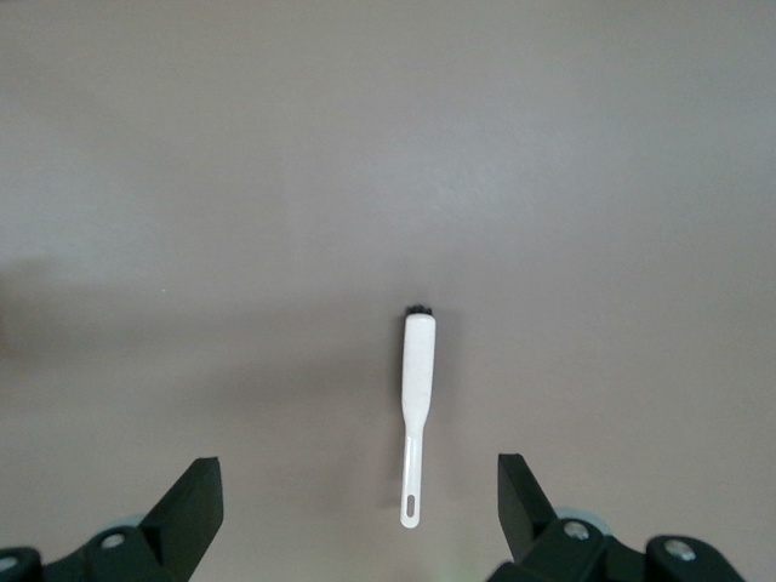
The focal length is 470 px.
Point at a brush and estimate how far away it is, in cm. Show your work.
Location: (418, 376)
Edge pixels: (409, 528), (420, 312)
Size in pixels = √((420 − 409)² + (528 − 312)²) = 216 px
Physical size ≈ 29.8 cm
Depth = focal length × physical size / size in pixels = 470 × 29.8 / 216 = 64.8 cm
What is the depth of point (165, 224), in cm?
64.4
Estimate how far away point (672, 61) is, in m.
0.607
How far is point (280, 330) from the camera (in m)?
0.665
